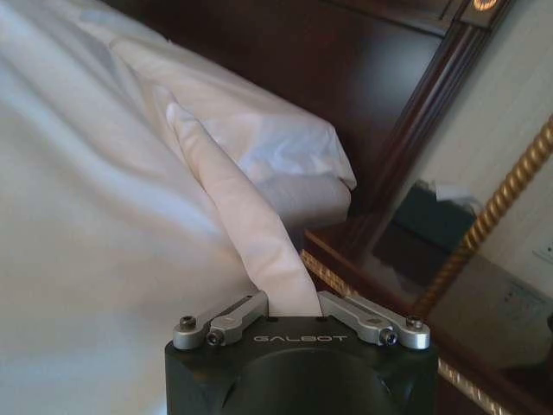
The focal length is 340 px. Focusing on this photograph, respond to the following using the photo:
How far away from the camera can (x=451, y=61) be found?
0.702 meters

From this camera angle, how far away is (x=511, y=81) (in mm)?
729

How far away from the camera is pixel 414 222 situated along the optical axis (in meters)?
0.734

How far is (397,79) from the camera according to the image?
783mm

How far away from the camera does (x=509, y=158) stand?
0.748 m

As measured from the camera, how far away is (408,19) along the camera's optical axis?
0.748 metres

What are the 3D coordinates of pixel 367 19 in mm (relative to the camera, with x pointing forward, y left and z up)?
(812, -230, 459)

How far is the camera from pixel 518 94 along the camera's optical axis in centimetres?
72.4

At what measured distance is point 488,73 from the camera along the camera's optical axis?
751 mm

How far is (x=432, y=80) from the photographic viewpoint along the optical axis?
2.386 feet
